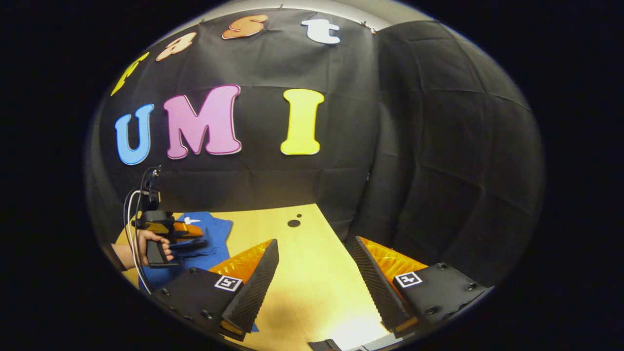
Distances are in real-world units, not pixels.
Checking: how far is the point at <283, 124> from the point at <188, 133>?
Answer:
Close to 42.1 cm.
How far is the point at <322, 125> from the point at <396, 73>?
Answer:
It comes to 50.0 cm.
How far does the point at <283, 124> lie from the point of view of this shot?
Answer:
Somewhere near 60.2 cm.
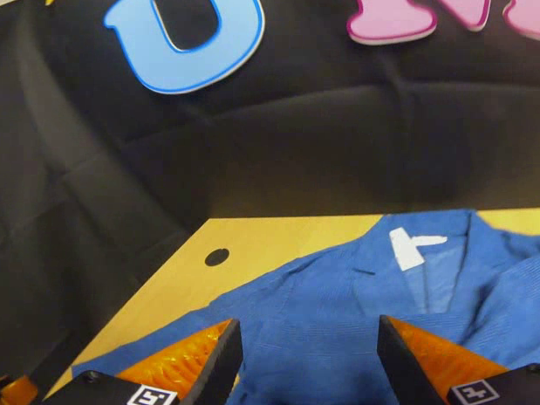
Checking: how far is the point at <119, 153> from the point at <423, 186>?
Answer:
Close to 65.9 cm.
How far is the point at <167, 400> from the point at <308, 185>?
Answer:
It comes to 48.3 cm.
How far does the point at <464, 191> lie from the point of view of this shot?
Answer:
Somewhere near 39.2 cm.
